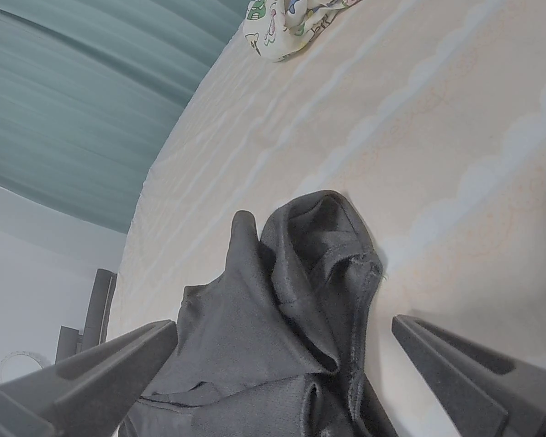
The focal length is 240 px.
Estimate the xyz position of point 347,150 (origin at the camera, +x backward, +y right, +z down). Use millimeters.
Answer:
(-152, 50, -45)

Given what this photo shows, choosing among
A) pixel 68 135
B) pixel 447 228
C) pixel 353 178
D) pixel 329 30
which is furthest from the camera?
pixel 68 135

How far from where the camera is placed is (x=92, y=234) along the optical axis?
2.12 m

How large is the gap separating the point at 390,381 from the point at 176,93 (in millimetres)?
1726

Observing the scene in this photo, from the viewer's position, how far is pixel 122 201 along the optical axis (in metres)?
2.01

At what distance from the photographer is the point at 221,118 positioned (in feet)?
1.41

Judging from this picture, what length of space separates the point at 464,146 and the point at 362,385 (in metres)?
0.12

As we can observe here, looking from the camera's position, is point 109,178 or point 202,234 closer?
point 202,234

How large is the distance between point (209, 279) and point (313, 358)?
17.4 cm

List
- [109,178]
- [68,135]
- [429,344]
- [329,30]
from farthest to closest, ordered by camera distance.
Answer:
[109,178]
[68,135]
[329,30]
[429,344]

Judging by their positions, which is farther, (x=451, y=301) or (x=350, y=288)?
(x=350, y=288)

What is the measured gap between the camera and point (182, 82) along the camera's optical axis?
4.388ft

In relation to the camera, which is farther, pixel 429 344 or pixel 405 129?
pixel 405 129

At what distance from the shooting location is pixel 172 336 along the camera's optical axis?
0.09 m

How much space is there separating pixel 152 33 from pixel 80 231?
6.620 ft

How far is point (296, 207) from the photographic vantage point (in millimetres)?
136

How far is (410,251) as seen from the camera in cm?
10.1

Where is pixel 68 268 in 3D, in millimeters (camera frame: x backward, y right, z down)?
(-1846, -1975, 504)

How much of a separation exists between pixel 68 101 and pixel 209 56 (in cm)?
104.8

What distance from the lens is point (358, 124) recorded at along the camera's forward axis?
150 millimetres

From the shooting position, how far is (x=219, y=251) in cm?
24.8

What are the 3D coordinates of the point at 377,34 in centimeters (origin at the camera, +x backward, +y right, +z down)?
(-15.8, 9.0, -15.7)

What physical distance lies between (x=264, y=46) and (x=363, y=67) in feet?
0.55
